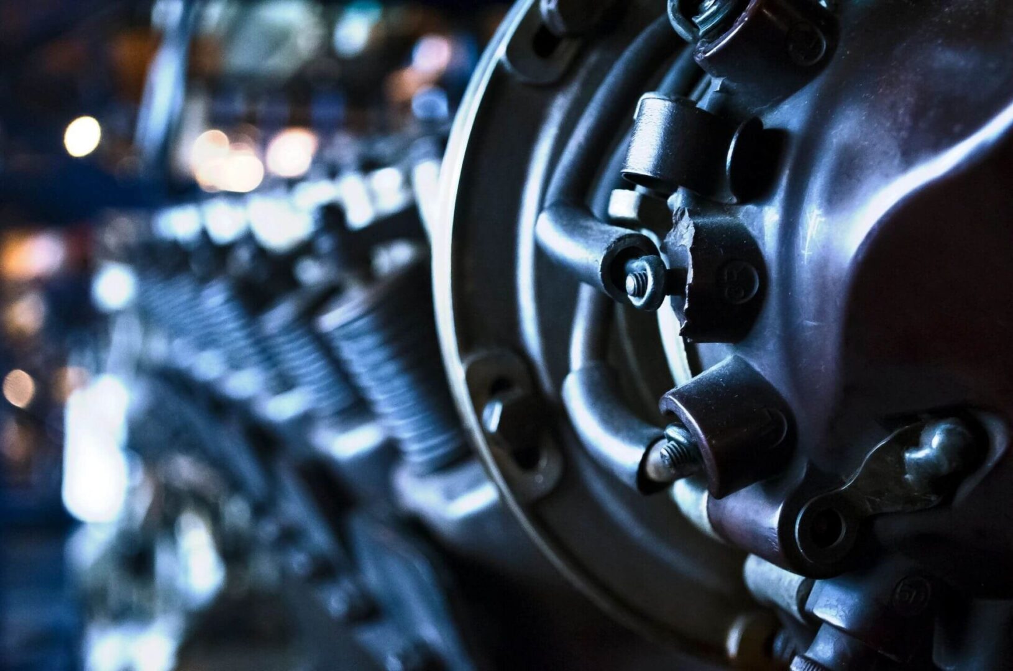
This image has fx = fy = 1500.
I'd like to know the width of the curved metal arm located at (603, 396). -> 1.5 centimeters
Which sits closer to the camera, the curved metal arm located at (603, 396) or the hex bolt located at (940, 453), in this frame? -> the hex bolt
